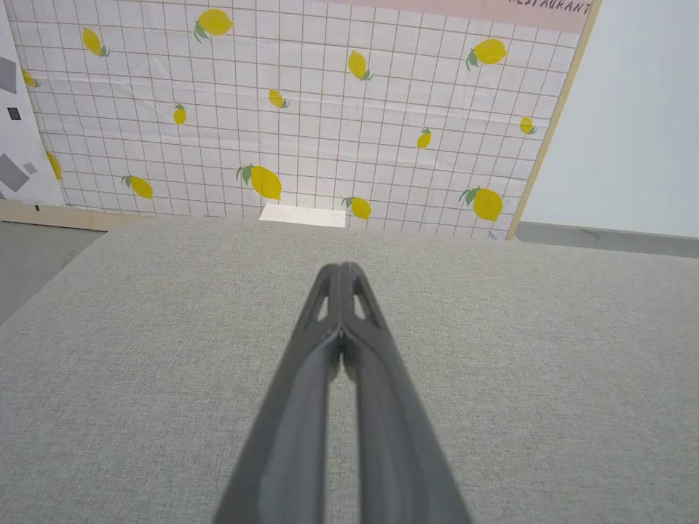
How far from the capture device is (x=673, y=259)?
1.609ft

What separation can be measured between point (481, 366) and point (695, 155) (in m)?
1.319

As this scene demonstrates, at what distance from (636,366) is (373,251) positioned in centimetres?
25.7

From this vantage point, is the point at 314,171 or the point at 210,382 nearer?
the point at 210,382

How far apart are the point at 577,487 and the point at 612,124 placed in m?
1.162

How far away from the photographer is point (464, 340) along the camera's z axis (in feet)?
1.003

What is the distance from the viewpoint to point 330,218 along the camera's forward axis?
95.2 cm

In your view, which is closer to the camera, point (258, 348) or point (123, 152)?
point (258, 348)

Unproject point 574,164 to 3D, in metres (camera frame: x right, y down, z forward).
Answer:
(0.684, -0.299, 1.108)

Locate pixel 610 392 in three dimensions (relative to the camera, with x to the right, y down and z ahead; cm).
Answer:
(19.5, 9.8, 27.7)

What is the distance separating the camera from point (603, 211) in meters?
1.202

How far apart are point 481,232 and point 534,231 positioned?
1.081 feet

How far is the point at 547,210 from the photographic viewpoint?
1198mm

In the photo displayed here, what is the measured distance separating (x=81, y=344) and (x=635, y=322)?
0.487m

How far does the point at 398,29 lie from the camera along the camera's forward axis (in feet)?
2.466

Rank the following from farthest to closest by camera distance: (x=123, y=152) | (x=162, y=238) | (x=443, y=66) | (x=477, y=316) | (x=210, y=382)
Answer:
(x=123, y=152) > (x=443, y=66) > (x=162, y=238) > (x=477, y=316) > (x=210, y=382)

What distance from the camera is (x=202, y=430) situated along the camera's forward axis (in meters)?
0.222

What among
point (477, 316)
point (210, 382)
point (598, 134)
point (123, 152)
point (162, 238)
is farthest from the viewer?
point (598, 134)

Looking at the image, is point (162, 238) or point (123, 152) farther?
point (123, 152)

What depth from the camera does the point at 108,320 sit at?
28.9 centimetres

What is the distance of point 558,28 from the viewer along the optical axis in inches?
29.77

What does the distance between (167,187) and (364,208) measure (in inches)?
21.46

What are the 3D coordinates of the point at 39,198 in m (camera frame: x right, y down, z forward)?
(-0.901, -0.185, 0.962)
